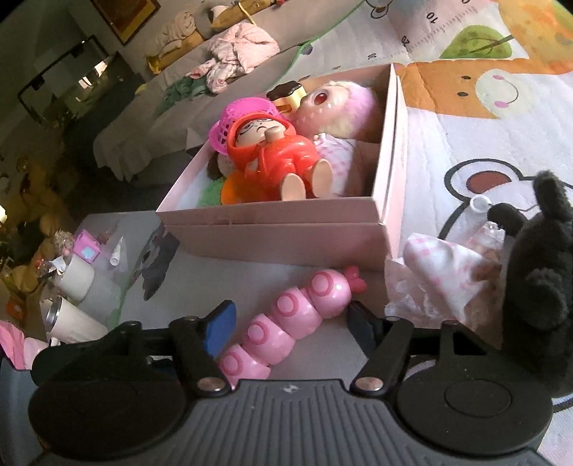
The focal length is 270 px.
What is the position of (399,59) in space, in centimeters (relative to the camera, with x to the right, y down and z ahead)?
(23.6, -39.8, 44.6)

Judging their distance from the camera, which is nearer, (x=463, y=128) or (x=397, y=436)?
(x=397, y=436)

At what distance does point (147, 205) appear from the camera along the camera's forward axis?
1.717 m

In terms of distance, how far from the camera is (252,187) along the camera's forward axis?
168 mm

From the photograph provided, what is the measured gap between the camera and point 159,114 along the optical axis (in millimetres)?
1471

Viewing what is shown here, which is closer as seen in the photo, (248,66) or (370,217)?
(370,217)

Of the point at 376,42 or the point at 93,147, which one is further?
the point at 93,147

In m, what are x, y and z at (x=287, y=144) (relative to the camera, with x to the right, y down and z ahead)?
(-0.002, -0.058, 0.152)

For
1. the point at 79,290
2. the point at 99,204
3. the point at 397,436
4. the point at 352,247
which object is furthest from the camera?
the point at 99,204

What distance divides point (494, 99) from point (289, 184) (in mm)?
290

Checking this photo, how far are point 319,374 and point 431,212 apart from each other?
0.136 metres

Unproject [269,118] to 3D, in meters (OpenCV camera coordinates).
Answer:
(-0.016, -0.092, 0.183)

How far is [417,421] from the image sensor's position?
0.137ft

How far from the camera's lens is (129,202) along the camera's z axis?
190.3cm

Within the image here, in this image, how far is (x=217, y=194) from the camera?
0.244 metres

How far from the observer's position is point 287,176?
0.141 m

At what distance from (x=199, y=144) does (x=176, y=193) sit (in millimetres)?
985

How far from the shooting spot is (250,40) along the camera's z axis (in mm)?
1079

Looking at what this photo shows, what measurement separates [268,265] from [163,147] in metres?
1.379

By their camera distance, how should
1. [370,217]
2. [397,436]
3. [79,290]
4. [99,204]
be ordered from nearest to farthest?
1. [397,436]
2. [370,217]
3. [79,290]
4. [99,204]

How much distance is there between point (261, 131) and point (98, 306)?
66.4 cm

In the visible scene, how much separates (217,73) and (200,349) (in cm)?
133.9

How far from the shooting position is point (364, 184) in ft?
0.566
